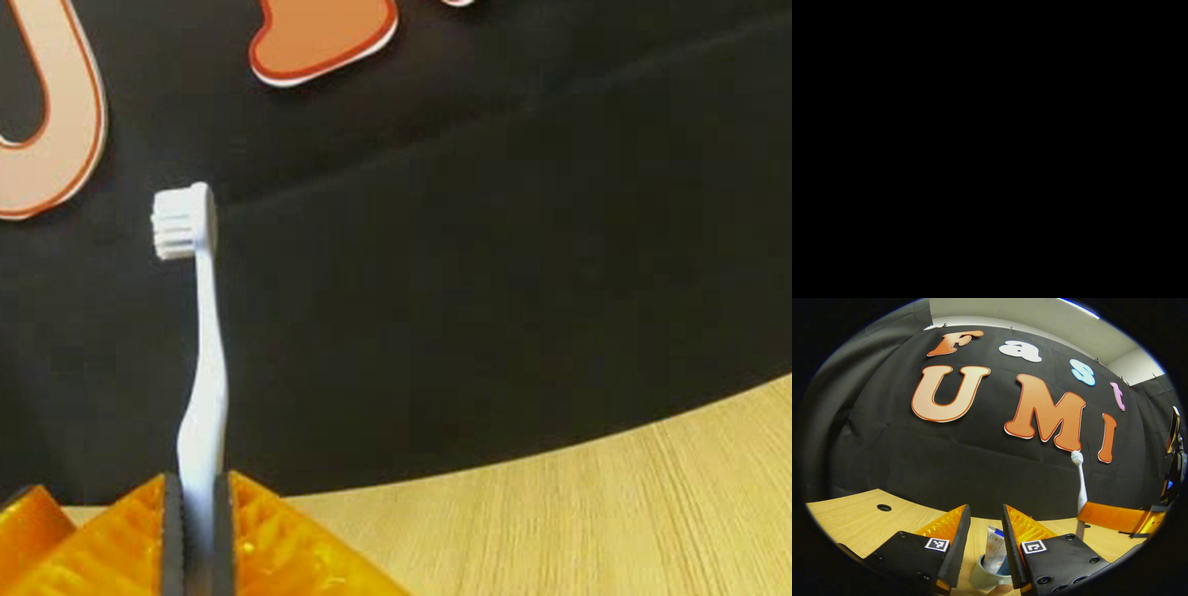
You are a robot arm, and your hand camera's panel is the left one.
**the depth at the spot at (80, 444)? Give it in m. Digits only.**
0.654

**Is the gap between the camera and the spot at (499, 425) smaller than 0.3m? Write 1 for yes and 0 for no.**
0

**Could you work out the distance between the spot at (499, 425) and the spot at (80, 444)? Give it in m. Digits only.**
0.447

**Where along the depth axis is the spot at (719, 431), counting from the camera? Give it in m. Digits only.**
0.477

